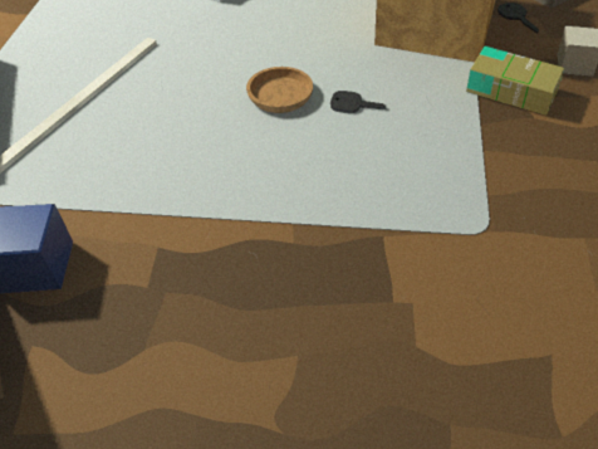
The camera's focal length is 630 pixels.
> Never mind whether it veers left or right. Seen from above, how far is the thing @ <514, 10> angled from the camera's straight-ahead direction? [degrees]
19
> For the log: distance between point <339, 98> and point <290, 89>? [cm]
4.2
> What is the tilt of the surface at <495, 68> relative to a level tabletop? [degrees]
1
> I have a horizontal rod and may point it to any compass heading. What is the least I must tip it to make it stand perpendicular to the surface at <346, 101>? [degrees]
89
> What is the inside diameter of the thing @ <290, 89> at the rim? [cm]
4.8
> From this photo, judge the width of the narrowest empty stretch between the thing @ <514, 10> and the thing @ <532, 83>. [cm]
7.8
